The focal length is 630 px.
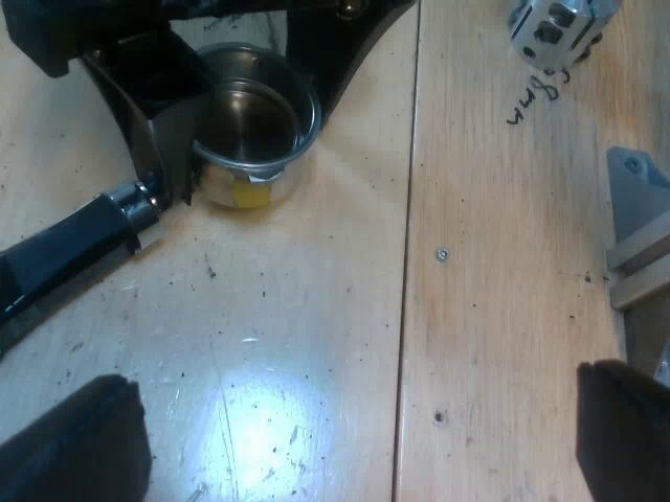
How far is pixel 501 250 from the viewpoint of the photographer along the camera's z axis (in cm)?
28.6

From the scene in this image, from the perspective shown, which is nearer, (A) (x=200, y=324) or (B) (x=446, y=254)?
(A) (x=200, y=324)

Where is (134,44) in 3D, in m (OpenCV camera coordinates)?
(-0.063, -0.068, 0.194)

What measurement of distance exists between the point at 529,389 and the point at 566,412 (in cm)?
1.8

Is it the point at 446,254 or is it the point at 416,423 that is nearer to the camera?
the point at 416,423

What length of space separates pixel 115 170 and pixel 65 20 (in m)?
0.11

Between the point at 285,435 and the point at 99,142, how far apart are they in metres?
0.14

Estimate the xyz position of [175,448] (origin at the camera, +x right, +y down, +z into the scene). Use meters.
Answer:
(-0.061, 0.066, 0.231)

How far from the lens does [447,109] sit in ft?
1.01

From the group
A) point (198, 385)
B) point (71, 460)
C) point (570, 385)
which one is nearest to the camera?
point (71, 460)

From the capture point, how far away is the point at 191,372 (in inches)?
9.51

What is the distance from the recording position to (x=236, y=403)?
24.0cm

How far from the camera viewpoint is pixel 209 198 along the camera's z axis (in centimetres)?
26.3

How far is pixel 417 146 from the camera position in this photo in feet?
0.97

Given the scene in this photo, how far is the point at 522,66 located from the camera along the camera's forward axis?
32.6cm

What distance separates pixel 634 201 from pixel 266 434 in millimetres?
204

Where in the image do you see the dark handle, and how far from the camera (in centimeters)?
[68, 251], 22.4 centimeters

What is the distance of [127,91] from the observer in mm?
193
